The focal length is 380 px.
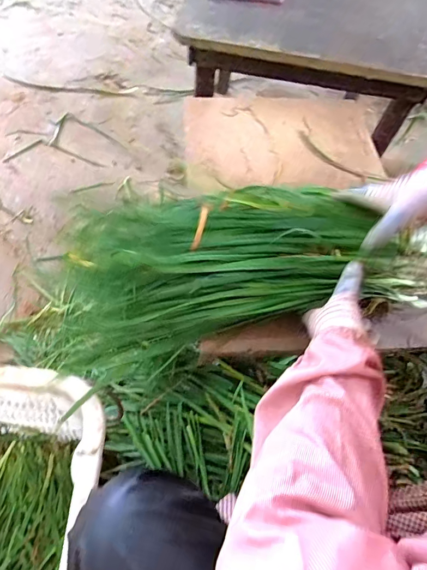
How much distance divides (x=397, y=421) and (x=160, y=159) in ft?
3.064

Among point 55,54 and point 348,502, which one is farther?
point 55,54

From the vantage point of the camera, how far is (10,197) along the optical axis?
1059 millimetres

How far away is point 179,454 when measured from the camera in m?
0.532

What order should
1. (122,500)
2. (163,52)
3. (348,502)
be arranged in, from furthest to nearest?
(163,52) > (122,500) > (348,502)

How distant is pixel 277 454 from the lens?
30.8 centimetres

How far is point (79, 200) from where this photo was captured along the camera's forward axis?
106.7 cm

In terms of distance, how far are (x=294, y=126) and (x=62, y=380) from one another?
615mm

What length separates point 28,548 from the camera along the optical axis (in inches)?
20.45

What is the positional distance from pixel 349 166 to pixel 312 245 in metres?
0.294

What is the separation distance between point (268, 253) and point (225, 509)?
0.324 m

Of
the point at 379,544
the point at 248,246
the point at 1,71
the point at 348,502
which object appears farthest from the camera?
the point at 1,71

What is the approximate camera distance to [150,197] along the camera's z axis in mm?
1145

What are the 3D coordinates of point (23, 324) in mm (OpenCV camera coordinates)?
(-442, 93, 853)

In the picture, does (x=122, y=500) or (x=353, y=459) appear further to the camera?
(x=122, y=500)

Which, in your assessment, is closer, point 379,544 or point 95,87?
point 379,544

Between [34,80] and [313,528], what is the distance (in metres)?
1.557

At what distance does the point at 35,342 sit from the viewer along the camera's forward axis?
0.830m

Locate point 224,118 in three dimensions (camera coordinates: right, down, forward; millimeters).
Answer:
(18, -308, 760)

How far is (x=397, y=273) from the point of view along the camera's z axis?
52.0 centimetres

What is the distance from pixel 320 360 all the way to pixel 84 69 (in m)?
1.437

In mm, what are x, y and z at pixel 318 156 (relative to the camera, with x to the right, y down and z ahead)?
(186, -227, 738)

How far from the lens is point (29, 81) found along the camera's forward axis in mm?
1338
